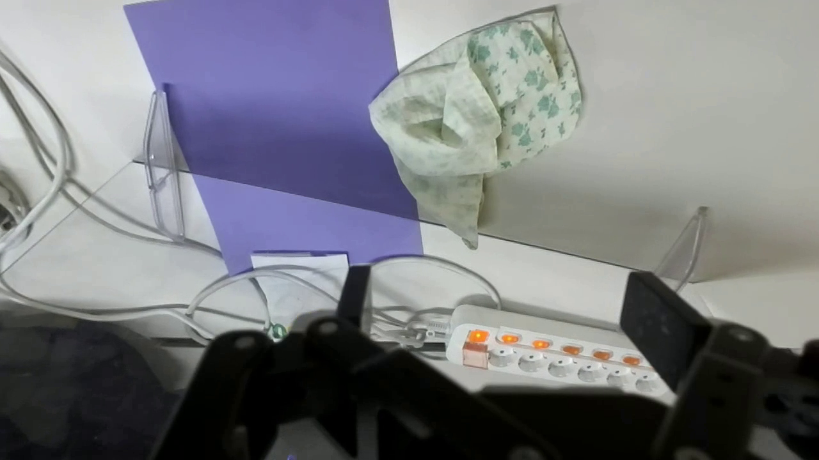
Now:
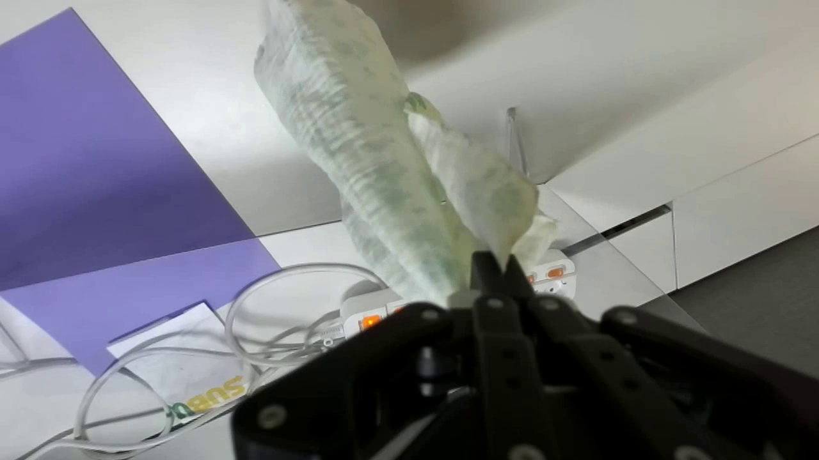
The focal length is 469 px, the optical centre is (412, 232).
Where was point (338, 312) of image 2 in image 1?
[449, 311]
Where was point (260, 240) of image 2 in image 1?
[420, 224]
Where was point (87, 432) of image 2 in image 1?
[195, 312]
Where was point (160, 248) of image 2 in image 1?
[336, 196]
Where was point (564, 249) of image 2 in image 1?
hidden
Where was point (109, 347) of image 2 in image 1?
[252, 256]
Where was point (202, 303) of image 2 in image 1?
[344, 254]
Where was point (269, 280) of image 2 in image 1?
[409, 260]
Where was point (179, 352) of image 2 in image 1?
[304, 285]
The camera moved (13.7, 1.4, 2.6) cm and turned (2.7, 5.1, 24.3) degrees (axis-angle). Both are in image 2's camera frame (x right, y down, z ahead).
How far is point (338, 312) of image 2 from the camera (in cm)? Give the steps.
In image 1: (449, 311)
Lens distortion: small
Corrected for the turn = (449, 311) rotated by (-2.7, -5.1, -24.3) degrees = (442, 319)
Disparity in x = 442 − 338 = 104 px
Pixels from centre = 442 − 412 = 30 px
Depth = (focal length × move right − pixels from centre × move ahead) / disparity = (469 × 13.7 − 30 × 2.6) / 104 = (6425.3 − 78) / 104 = 6347.3 / 104 = 61.0 cm
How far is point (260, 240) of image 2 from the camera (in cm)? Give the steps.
In image 1: (420, 224)
Lens distortion: small
Corrected for the turn = (420, 224) rotated by (-2.7, -5.1, -24.3) degrees = (380, 252)
Disparity in x = 380 − 260 = 120 px
Pixels from centre = 380 − 412 = -32 px
Depth = (focal length × move right − pixels from centre × move ahead) / disparity = (469 × 13.7 − (-32) × 2.6) / 120 = (6425.3 − (-83.2)) / 120 = 6508.5 / 120 = 54.2 cm
